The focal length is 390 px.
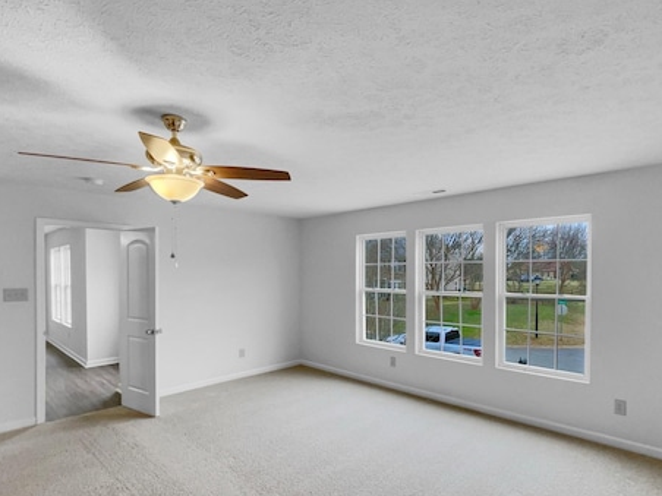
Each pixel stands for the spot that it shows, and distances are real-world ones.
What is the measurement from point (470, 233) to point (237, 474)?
3.36 metres

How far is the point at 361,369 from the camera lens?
17.7ft

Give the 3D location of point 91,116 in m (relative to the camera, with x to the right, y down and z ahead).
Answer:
(-1.31, -0.71, 2.43)

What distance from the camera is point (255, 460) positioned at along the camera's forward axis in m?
3.11

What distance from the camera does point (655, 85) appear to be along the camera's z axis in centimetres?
181

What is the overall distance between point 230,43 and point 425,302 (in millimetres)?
3872

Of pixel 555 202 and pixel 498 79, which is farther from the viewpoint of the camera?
pixel 555 202

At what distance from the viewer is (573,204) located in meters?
3.49

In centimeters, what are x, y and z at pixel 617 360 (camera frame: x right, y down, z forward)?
(250, 98, 310)

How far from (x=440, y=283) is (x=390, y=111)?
2908 mm

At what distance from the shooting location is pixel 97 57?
70.8 inches

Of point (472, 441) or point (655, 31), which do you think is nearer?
point (655, 31)

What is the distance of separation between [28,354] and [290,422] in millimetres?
2722

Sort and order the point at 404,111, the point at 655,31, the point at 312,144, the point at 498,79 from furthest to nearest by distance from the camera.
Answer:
the point at 312,144 > the point at 404,111 > the point at 498,79 > the point at 655,31

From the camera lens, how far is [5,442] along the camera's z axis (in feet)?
12.1

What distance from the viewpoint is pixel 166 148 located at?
2.12 meters

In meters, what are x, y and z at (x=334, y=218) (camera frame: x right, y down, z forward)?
(0.09, -0.40, 5.94)

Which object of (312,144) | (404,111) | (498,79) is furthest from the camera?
(312,144)

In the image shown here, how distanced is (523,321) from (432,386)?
1.37 meters

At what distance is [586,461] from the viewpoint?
2.80m

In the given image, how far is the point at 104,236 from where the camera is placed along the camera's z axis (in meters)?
7.23

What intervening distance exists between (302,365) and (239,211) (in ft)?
8.49

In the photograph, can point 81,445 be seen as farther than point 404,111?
Yes
